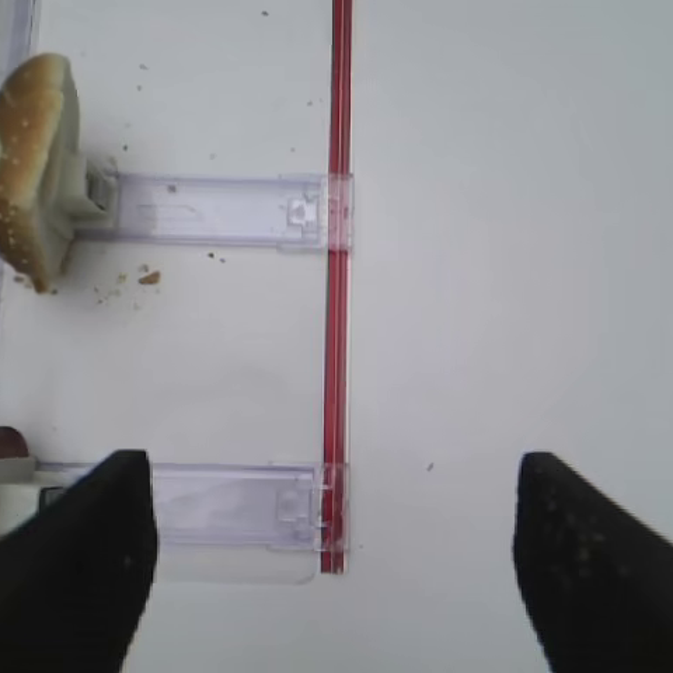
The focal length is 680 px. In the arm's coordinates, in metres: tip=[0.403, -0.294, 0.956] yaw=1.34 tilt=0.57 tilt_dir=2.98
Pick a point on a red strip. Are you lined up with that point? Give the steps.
Red strip: at (340, 129)
Spot straight below the gripper: (348, 470)
Offset right in the image ≈ -0.005 m
Offset up in the image ≈ 0.169 m
Image right, in the arm's axes = (cos(yaw), sin(yaw)) = (cos(1.34), sin(1.34)) = (0.229, 0.973)
Image up, in the arm's axes = (-sin(yaw), cos(yaw)) = (-0.973, 0.229)
Move = offset right · image right + offset up · image up = -0.005 · (0.229, 0.973) + 0.169 · (-0.973, 0.229) = (-0.166, 0.034) m
New position = tip + move = (0.403, -0.294) + (-0.166, 0.034) = (0.237, -0.260) m
Distance to move = √((-0.166)² + 0.034²) = 0.169 m
Lined up (within 0.02 m)? 0.169 ≥ 0.02, so no
